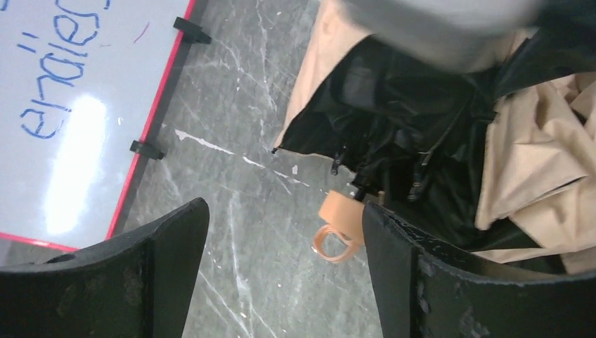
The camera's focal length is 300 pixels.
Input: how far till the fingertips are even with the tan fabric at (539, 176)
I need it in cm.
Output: 1.3 centimetres
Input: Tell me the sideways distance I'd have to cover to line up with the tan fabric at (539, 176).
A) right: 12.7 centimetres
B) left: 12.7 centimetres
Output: A
